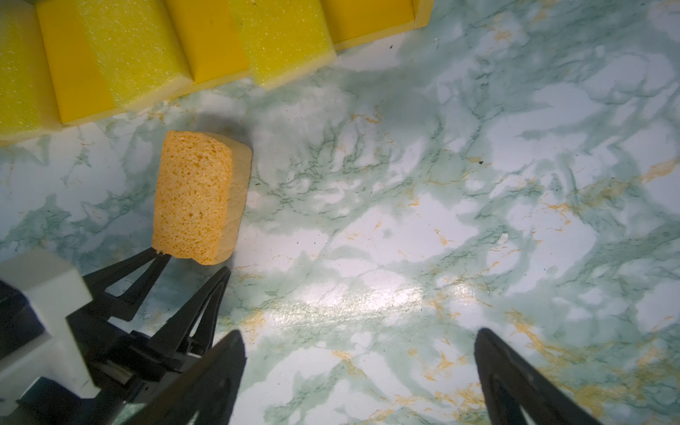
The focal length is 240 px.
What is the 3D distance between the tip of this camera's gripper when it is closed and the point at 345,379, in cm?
19.3

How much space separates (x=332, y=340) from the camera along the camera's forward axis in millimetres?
246

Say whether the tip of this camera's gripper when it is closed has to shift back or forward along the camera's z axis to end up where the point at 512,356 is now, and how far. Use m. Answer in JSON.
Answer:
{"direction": "back", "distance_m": 0.020}

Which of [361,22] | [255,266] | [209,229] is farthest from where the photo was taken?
[255,266]

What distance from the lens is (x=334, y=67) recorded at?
0.710 ft

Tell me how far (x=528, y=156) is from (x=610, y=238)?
0.098 meters

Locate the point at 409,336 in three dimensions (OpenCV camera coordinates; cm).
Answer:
(5.7, 11.9, 23.6)

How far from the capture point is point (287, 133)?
22.9 centimetres

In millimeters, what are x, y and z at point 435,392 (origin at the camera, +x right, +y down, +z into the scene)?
(84, 173, 239)

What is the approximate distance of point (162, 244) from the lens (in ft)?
0.754

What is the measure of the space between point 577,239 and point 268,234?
285mm

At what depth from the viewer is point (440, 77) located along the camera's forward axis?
208 millimetres

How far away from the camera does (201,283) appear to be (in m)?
0.257

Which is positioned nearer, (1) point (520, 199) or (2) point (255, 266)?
(1) point (520, 199)

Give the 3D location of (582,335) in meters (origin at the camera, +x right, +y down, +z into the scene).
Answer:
(0.211, 0.109, 0.217)

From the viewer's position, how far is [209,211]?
0.218m

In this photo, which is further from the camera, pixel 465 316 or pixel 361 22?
pixel 465 316

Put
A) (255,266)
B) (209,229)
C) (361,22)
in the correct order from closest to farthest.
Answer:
(361,22), (209,229), (255,266)

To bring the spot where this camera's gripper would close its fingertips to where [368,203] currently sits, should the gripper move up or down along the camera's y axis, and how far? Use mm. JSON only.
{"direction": "up", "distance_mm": 55}

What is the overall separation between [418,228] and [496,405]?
0.496 ft

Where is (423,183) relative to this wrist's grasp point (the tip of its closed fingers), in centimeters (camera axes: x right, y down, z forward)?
(6.5, -7.2, 12.3)

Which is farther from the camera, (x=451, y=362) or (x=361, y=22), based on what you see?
(x=451, y=362)

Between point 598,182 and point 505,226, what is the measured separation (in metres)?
0.081

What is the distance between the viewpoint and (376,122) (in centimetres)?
21.8

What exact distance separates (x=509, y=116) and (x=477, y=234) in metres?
0.100

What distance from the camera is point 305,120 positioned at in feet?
0.739

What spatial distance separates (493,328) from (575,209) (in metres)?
0.123
